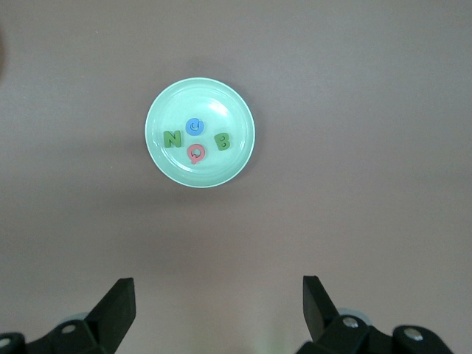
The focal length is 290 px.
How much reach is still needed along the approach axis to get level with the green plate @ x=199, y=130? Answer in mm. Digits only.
383

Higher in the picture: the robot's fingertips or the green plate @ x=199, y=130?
The green plate @ x=199, y=130.

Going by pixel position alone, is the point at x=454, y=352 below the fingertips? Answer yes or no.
Yes.

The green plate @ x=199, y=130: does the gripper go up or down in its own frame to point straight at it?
up

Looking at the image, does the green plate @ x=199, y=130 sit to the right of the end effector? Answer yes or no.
No.

